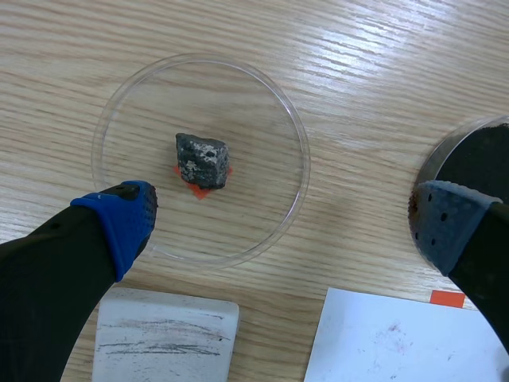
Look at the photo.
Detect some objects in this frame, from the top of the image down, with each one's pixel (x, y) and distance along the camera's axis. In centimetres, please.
round container: [227, 99], 14.1 cm
round container: [475, 156], 15.3 cm
dark gray rock: [202, 162], 11.9 cm
orange tape piece: [200, 193], 14.5 cm
orange tape piece: [451, 299], 16.8 cm
white paper card: [359, 337], 16.7 cm

